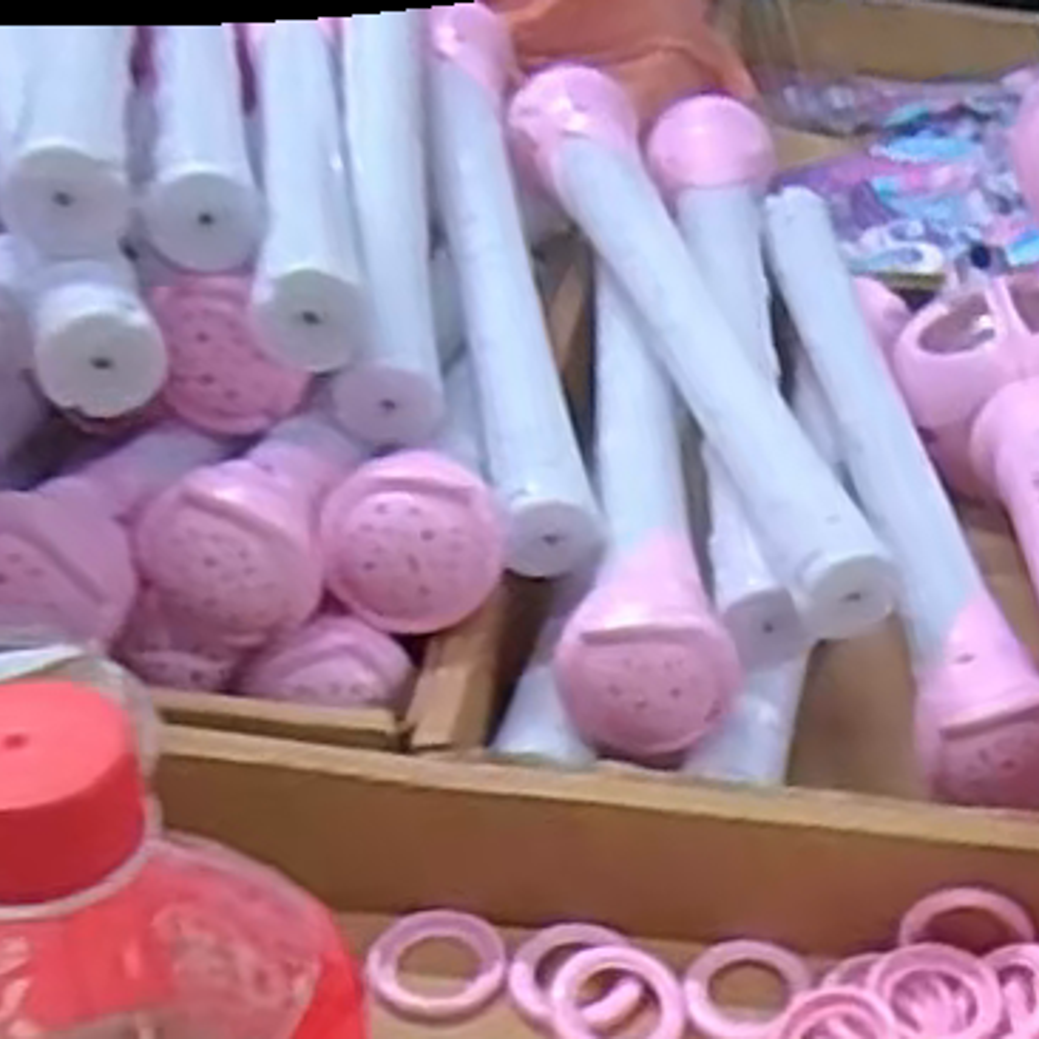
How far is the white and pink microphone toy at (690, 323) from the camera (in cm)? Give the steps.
Edge pixels: (544, 68), (872, 629)
Actual size ≈ 23.0 cm
Size in the image = √((872 − 544)² + (629 − 68)²) = 650 px
Focal length ≈ 1800 px
Depth = focal length × actual size ÷ size in the image = 1800 × 23.0 ÷ 650 = 63.7 cm
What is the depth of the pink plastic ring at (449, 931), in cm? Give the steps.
Edge pixels: (364, 963), (507, 963)
Actual size ≈ 4.0 cm
Size in the image = 507 − 364 = 143 px
Depth = focal length × actual size ÷ size in the image = 1800 × 4.0 ÷ 143 = 50.3 cm
